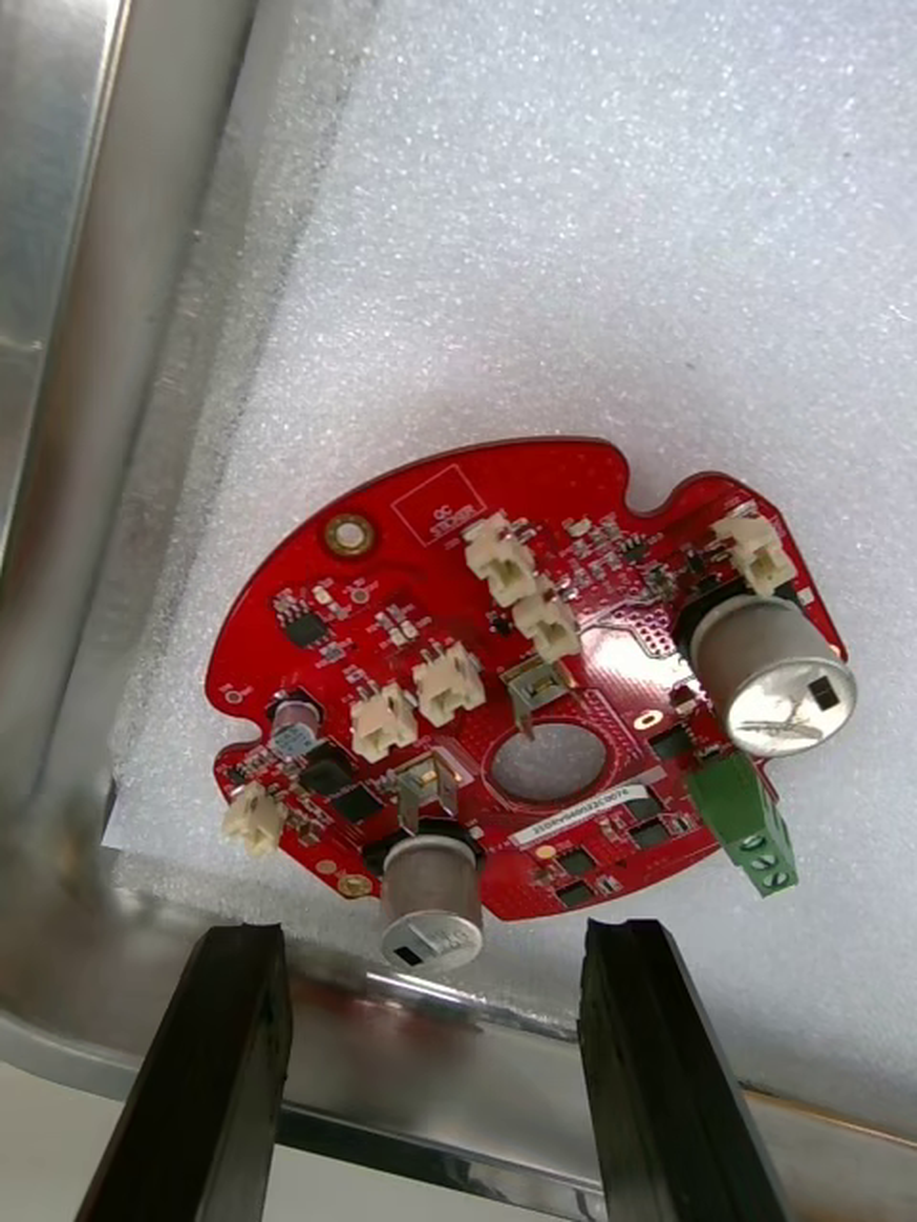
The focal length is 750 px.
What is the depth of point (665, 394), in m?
0.10
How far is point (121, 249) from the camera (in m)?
0.08
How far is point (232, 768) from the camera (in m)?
0.11
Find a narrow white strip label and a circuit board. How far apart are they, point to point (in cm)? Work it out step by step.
Narrow white strip label: at (597, 804), depth ≈ 12.3 cm
Circuit board: at (386, 583), depth ≈ 9.7 cm
Gap across the image ≈ 4.9 cm
Depth gap = 12.3 - 9.7 = 2.6 cm
Distance = sqrt(gap across the image^2 + depth gap^2) = sqrt(4.9^2 + 2.6^2) = 5.5 cm
